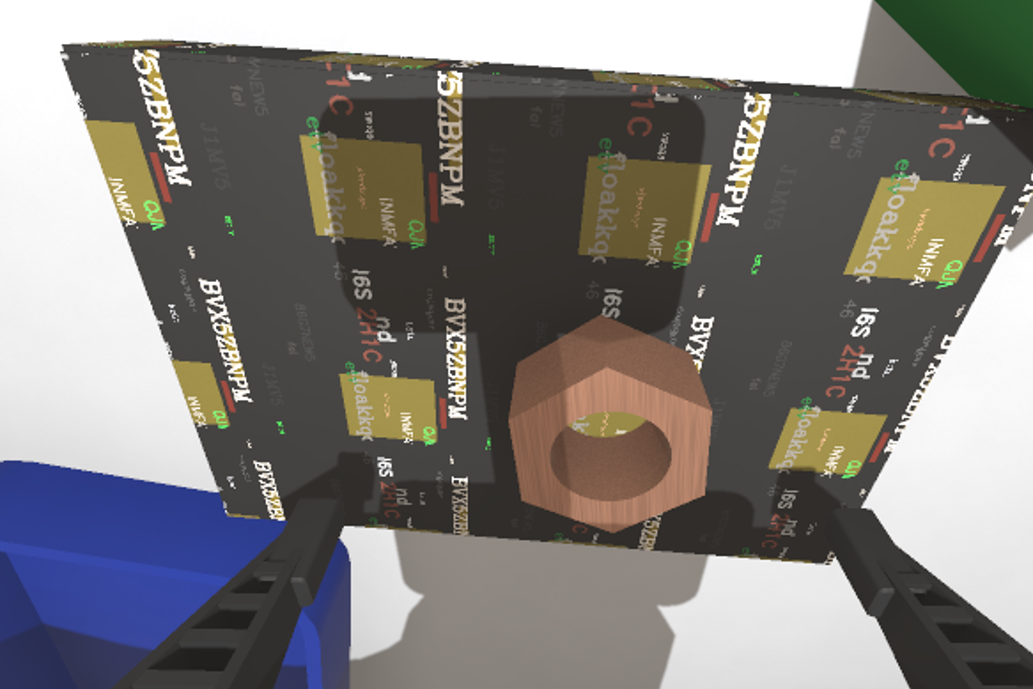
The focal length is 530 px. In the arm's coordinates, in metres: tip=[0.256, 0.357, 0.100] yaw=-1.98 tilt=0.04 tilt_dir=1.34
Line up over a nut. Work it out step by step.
Nut: at (613, 464)
Going straight down, the gripper lands at: (583, 499)
Offset right in the picture: about 0.008 m
Offset up in the picture: about 0.000 m
Picture right, in the arm's axes = (cos(yaw), sin(yaw)) = (cos(-1.98), sin(-1.98)) = (-0.398, -0.917)
Picture up, in the arm's axes = (-sin(yaw), cos(yaw)) = (0.917, -0.398)
Move = offset right * picture right + offset up * picture up = 0.008 * (-0.398, -0.917) + 0.000 * (0.917, -0.398) = (-0.003, -0.007) m
New position = tip + move = (0.256, 0.357) + (-0.003, -0.007) = (0.253, 0.350) m
Distance to move = sqrt((-0.003)^2 + (-0.007)^2) = 0.008 m
Lined up to begin with (within 0.02 m)? 0.008 < 0.02, so yes
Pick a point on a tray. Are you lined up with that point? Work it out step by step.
Tray: at (116, 619)
Going straight down, the gripper lands at: (583, 499)
Offset right in the picture: about -0.191 m
Offset up in the picture: about -0.135 m
Picture right, in the arm's axes = (cos(yaw), sin(yaw)) = (cos(-1.98), sin(-1.98)) = (-0.398, -0.917)
Picture up, in the arm's axes = (-sin(yaw), cos(yaw)) = (0.917, -0.398)
Move = offset right * picture right + offset up * picture up = -0.191 * (-0.398, -0.917) + (-0.135) * (0.917, -0.398) = (-0.048, 0.229) m
New position = tip + move = (0.256, 0.357) + (-0.048, 0.229) = (0.208, 0.586) m
Distance to move = sqrt((-0.048)^2 + 0.229^2) = 0.234 m
Lined up (within 0.02 m)? 0.234 >= 0.02, so no
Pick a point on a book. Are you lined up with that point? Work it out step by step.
Book: at (523, 224)
Going straight down, the gripper lands at: (583, 499)
Offset right in the picture: about -0.014 m
Offset up in the picture: about 0.053 m
Picture right, in the arm's axes = (cos(yaw), sin(yaw)) = (cos(-1.98), sin(-1.98)) = (-0.398, -0.917)
Picture up, in the arm's axes = (-sin(yaw), cos(yaw)) = (0.917, -0.398)
Move = offset right * picture right + offset up * picture up = -0.014 * (-0.398, -0.917) + 0.053 * (0.917, -0.398) = (0.054, -0.008) m
New position = tip + move = (0.256, 0.357) + (0.054, -0.008) = (0.310, 0.349) m
Distance to move = sqrt(0.054^2 + (-0.008)^2) = 0.055 m
Lined up (within 0.02 m)? 0.055 >= 0.02, so no
